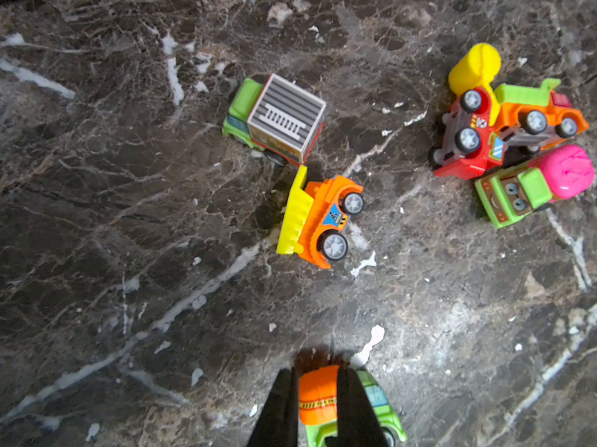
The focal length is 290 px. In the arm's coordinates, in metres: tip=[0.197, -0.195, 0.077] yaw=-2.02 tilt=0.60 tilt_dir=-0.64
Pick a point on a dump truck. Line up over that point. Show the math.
Dump truck: at (319, 218)
Where the gripper would land: (302, 328)
Gap right in the image: about 0.005 m
Gap up in the image: about 0.056 m
Image right, in the arm's axes = (cos(yaw), sin(yaw)) = (cos(-2.02), sin(-2.02)) = (-0.434, -0.901)
Image up, in the arm's axes = (-sin(yaw), cos(yaw)) = (0.901, -0.434)
Move = gap right * image right + gap up * image up = 0.005 * (-0.434, -0.901) + 0.056 * (0.901, -0.434) = (0.048, -0.029) m
Goal = tip + move = (0.197, -0.195) + (0.048, -0.029) = (0.245, -0.224) m
Distance to move = sqrt(0.048^2 + (-0.029)^2) = 0.056 m
Lined up before the move (within 0.02 m)? 0.056 >= 0.02, so no
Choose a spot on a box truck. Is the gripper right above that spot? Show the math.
Box truck: at (274, 118)
Where the gripper would land: (302, 328)
Gap right in the image: about -0.016 m
Gap up in the image: about 0.096 m
Image right, in the arm's axes = (cos(yaw), sin(yaw)) = (cos(-2.02), sin(-2.02)) = (-0.434, -0.901)
Image up, in the arm's axes = (-sin(yaw), cos(yaw)) = (0.901, -0.434)
Move = gap right * image right + gap up * image up = -0.016 * (-0.434, -0.901) + 0.096 * (0.901, -0.434) = (0.093, -0.027) m
Goal = tip + move = (0.197, -0.195) + (0.093, -0.027) = (0.290, -0.222) m
Distance to move = sqrt(0.093^2 + (-0.027)^2) = 0.097 m
Lined up (within 0.02 m)? 0.097 >= 0.02, so no
